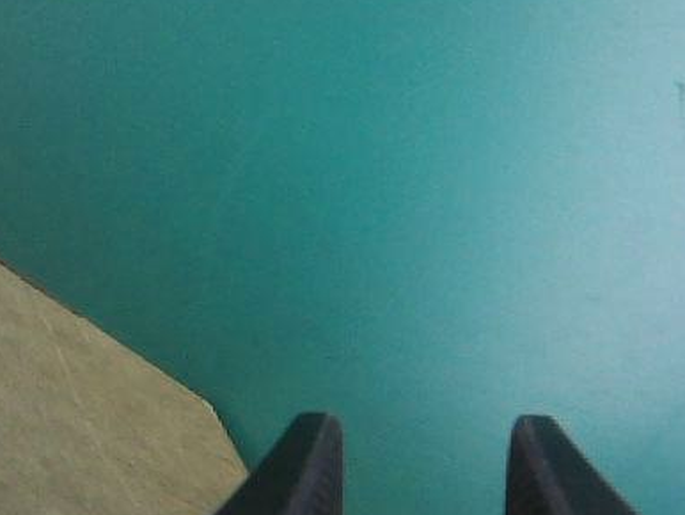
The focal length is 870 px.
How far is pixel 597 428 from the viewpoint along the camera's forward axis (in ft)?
0.78

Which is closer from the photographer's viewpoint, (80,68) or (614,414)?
(614,414)

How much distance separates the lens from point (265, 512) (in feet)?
0.30

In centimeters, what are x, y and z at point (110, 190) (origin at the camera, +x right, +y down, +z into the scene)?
(-7.9, -2.3, 30.8)

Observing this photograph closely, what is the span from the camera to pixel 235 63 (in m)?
0.30

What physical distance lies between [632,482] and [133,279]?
16.9cm

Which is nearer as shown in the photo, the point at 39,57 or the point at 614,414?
the point at 614,414

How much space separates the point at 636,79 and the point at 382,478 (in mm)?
139

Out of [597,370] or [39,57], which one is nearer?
[597,370]

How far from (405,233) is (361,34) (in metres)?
0.07

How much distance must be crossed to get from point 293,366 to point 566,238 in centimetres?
9.1

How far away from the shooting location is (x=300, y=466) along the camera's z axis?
10.1cm

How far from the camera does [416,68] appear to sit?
0.28 meters

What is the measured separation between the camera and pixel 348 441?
10.24 inches

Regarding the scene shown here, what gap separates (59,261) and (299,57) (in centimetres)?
10.7

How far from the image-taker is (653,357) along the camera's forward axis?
0.23 m

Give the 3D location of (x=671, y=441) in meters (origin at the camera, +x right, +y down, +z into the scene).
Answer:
(0.088, 0.049, 0.229)

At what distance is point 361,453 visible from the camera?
0.26m

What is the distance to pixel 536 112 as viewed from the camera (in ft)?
0.86

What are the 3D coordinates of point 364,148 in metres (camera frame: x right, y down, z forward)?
(0.007, -0.035, 0.279)

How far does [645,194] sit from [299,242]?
107mm
